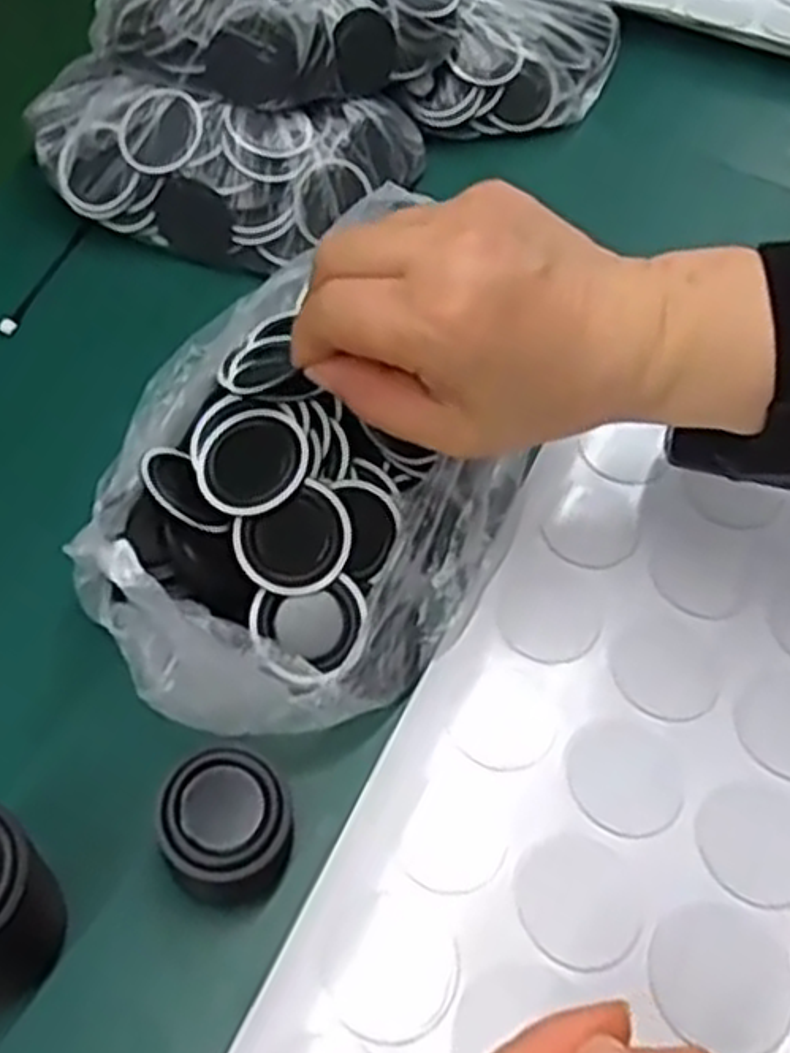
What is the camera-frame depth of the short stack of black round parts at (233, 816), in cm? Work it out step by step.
Opposite edges: (225, 746), (225, 907)
Actual size parallel to the image plane ≈ 4.8 cm
Apparent size = 907 - 746 = 161 px
Focal length ≈ 1080 px
Depth = focal length · actual size / apparent size = 1080 · 4.8 / 161 = 32.2 cm
